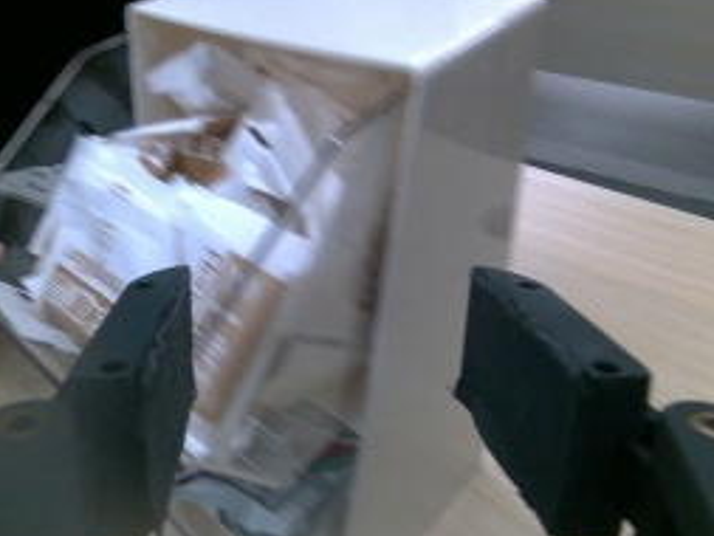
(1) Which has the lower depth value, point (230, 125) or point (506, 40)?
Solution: point (506, 40)
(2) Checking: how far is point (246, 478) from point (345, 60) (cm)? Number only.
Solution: 12.5
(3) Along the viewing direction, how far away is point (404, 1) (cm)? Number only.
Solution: 20.4
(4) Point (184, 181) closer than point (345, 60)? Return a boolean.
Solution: false
